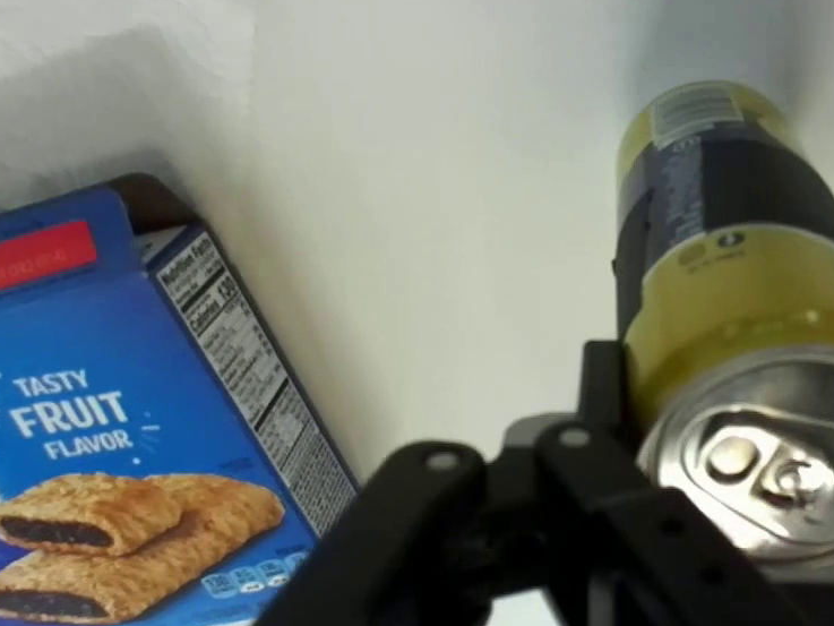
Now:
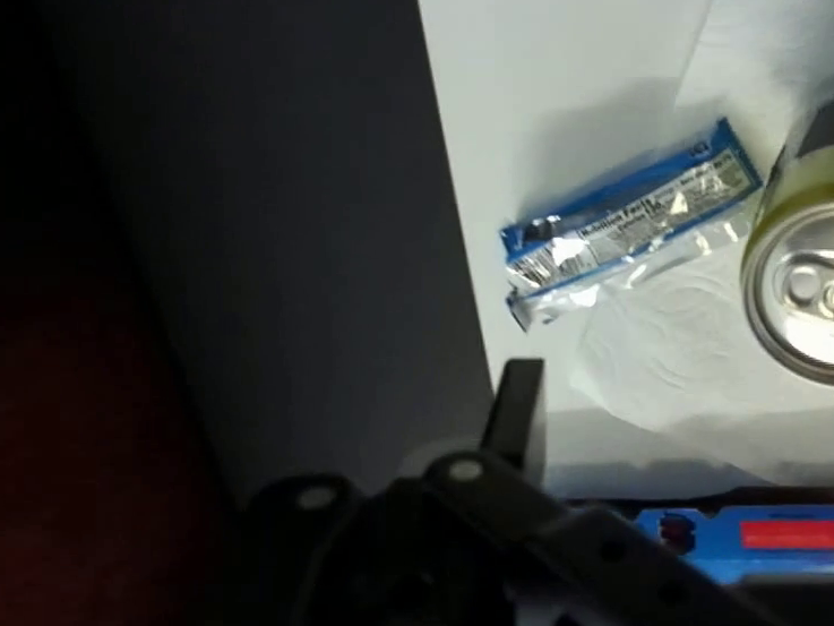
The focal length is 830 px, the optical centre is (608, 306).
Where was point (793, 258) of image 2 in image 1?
moved
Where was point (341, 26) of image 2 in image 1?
out of view
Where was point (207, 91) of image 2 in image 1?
out of view
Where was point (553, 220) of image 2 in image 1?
out of view
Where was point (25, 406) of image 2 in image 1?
out of view
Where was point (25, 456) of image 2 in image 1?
out of view
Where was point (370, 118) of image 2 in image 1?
out of view
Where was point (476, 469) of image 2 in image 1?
on the gripper
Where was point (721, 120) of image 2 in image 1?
out of view
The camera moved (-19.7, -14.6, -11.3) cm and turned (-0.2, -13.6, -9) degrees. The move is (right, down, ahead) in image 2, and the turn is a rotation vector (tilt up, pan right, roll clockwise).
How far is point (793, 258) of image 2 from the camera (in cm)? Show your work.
Same point in image 1: it moved, so can't triangulate
Depth ≈ 21.3 cm
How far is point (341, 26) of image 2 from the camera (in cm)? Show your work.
Same point in image 1: out of view, so can't triangulate
Depth ≈ 60.8 cm
